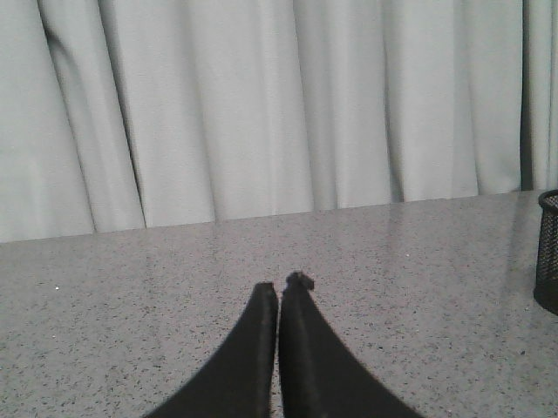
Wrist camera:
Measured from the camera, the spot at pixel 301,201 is 69.1cm away.
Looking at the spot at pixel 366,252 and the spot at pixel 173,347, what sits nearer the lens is the spot at pixel 173,347.
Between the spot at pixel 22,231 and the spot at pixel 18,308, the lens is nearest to the spot at pixel 18,308.
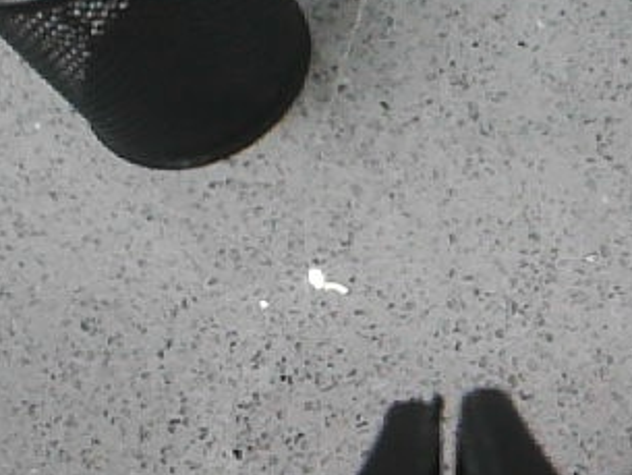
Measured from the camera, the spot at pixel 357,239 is 31.4cm away.
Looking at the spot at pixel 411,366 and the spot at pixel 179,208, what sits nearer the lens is the spot at pixel 411,366.
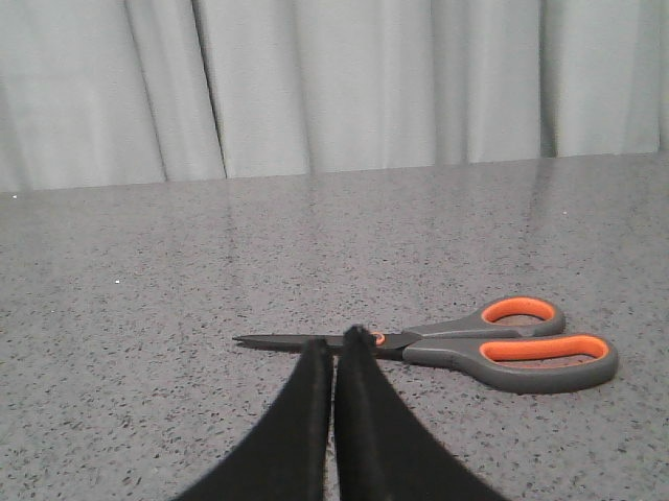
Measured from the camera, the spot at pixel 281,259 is 40.8cm away.
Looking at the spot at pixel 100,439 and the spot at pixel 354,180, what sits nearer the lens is the spot at pixel 100,439.
